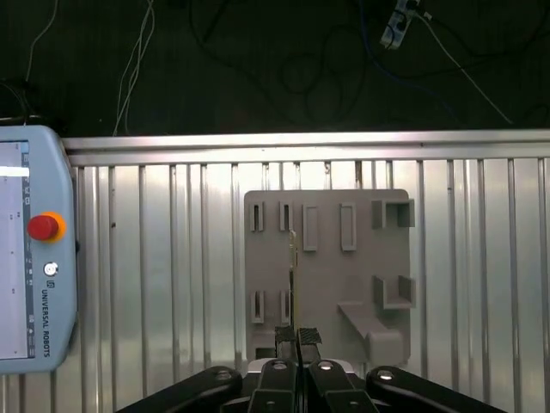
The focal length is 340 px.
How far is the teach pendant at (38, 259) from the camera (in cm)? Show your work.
True size ≈ 29.4 cm
Opposite edges: (38, 126), (38, 372)
Apparent size = 372 - 126 = 246 px
Distance = focal length * true size / apparent size = 340 * 29.4 / 246 = 40.6 cm
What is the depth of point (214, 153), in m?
0.439
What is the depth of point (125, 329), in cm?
43.5
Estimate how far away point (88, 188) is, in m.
0.437
